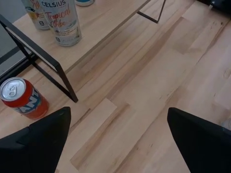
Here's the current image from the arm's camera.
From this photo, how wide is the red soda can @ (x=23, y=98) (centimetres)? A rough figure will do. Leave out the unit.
7

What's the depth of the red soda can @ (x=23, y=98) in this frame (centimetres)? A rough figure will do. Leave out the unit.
31

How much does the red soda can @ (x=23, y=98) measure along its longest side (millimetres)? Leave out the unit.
125

